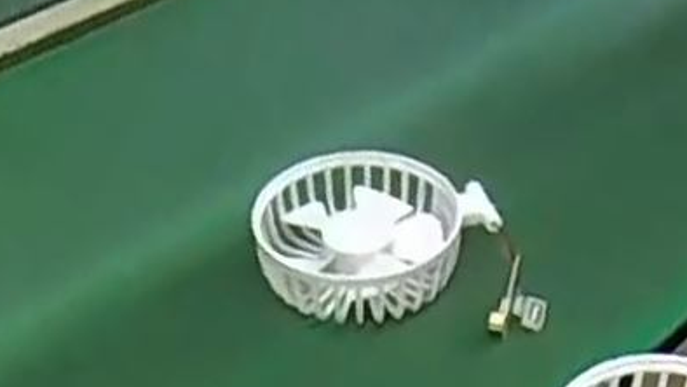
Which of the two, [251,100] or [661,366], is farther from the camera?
[251,100]

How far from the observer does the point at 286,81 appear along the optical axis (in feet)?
2.465

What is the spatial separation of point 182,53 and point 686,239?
0.304 meters

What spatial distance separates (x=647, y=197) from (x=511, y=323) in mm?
212

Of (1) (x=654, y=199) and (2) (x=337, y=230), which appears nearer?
(2) (x=337, y=230)

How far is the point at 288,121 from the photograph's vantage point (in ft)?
2.461

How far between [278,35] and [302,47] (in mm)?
20

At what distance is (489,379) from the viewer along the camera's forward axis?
50.9cm

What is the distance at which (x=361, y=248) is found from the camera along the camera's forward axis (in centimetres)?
53.3

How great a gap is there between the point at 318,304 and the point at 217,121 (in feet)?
0.771

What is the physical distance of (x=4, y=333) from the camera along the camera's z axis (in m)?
0.476

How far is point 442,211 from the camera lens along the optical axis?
0.550 m

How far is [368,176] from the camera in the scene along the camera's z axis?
0.576 meters

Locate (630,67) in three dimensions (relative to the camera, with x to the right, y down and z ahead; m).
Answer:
(0.165, -0.073, 0.720)

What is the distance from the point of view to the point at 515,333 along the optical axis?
521 millimetres

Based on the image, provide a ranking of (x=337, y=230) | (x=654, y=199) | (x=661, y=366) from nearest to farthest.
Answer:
(x=661, y=366), (x=337, y=230), (x=654, y=199)

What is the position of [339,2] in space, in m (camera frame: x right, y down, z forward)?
(-0.003, -0.117, 0.772)

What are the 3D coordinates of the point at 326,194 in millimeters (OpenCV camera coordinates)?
(-8, 0, 575)

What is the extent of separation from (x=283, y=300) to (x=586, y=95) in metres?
0.265

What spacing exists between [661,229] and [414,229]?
21.3 centimetres

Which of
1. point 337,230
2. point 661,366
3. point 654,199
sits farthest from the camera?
point 654,199

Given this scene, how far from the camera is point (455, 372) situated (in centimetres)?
50.9
